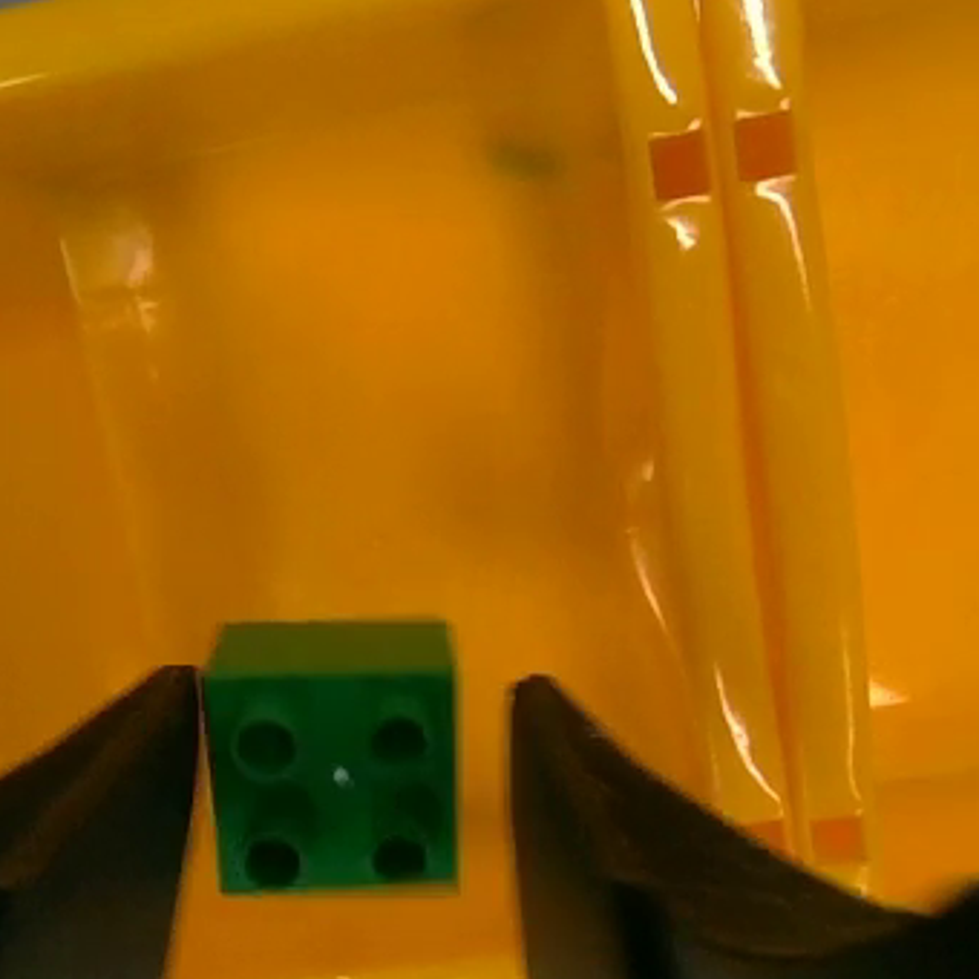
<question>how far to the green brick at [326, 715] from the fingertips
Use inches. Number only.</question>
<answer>0.7</answer>
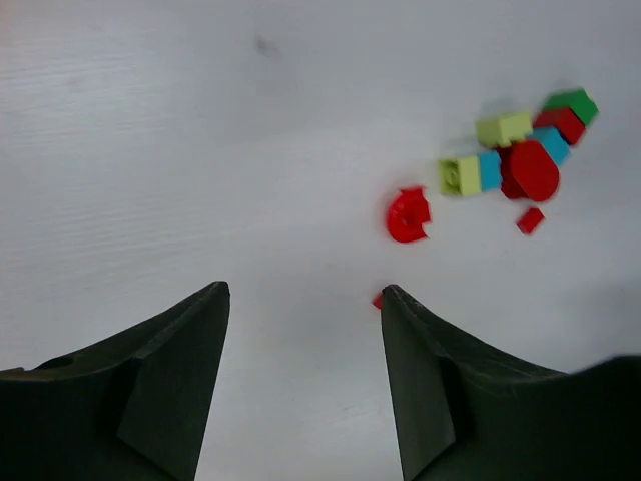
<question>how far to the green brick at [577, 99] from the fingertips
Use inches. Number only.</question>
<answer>13.2</answer>
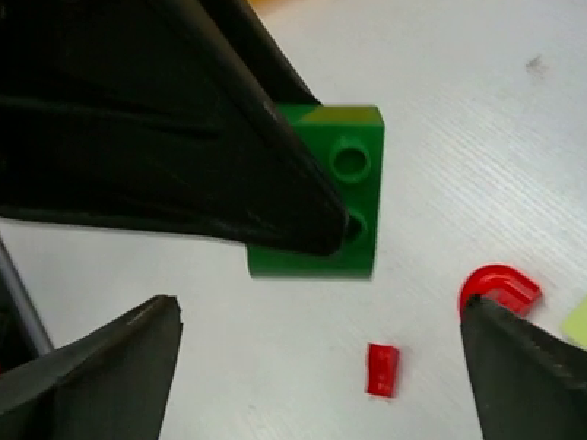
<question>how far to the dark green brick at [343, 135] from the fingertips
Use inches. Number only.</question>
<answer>1.9</answer>
